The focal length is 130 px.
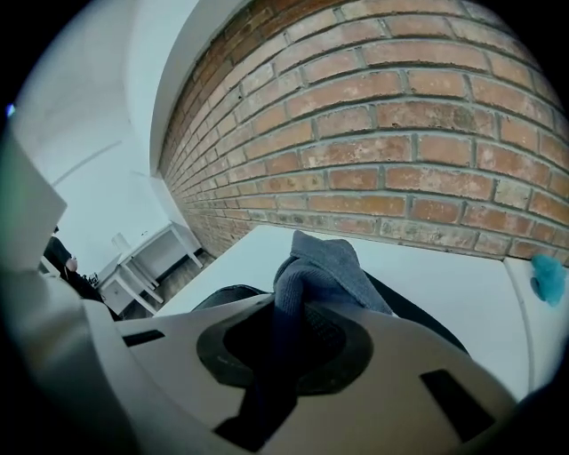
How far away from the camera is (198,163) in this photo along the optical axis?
0.613 m

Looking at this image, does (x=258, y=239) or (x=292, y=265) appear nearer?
(x=292, y=265)

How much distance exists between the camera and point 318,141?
0.259 metres

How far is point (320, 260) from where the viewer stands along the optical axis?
10.7 cm

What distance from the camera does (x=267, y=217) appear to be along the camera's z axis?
1.694 feet

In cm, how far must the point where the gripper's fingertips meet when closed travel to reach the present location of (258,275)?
24.2

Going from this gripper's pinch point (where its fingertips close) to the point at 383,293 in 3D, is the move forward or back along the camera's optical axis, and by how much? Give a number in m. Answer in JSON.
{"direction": "forward", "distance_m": 0.082}

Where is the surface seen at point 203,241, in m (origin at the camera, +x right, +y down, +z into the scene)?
(-1.133, 0.166, 1.649)

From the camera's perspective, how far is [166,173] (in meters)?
1.193

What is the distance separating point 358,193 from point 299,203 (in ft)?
0.559

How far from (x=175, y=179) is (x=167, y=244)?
1.271m

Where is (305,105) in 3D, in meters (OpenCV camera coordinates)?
(0.040, -0.264, 0.224)

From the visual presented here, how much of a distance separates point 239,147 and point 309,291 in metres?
0.471

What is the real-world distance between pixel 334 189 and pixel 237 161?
1.155ft

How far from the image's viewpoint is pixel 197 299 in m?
0.297

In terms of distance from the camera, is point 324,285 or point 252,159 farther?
point 252,159

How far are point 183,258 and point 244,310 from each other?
2.567 metres

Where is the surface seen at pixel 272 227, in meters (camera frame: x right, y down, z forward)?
(-0.054, -0.008, 0.514)

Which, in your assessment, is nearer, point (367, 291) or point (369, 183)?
point (367, 291)

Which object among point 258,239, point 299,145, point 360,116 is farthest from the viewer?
point 258,239

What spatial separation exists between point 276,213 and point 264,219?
86 millimetres

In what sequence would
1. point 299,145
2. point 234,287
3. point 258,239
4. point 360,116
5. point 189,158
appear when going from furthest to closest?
1. point 189,158
2. point 258,239
3. point 299,145
4. point 360,116
5. point 234,287

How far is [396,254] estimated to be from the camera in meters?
0.255

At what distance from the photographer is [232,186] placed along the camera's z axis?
538 mm

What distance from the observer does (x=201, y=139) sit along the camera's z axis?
0.488 metres

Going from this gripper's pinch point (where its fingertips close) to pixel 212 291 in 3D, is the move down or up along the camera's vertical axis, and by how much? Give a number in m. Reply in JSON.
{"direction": "down", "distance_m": 0.113}

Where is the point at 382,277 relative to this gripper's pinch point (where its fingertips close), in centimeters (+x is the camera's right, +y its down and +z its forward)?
(20.2, 4.6, 12.2)
